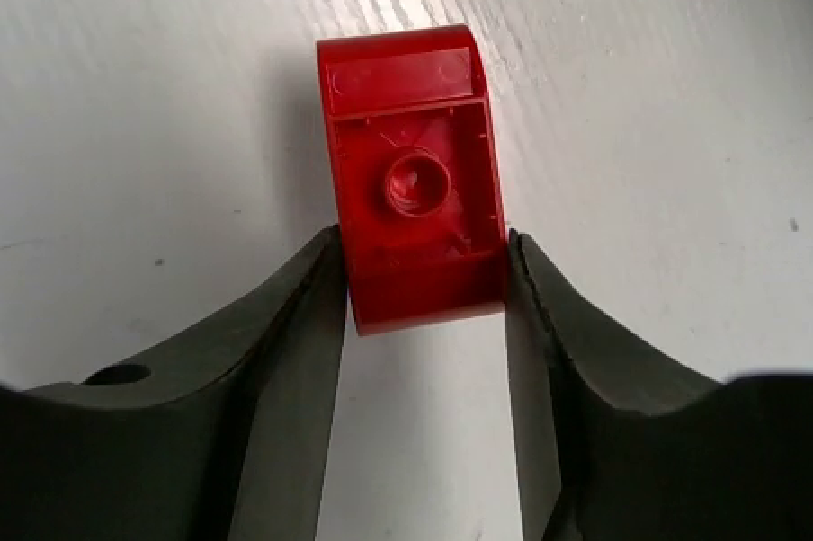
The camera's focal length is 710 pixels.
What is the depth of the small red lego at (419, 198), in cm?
14.6
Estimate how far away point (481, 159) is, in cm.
14.4
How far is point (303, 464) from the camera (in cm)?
10.1
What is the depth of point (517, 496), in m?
0.213
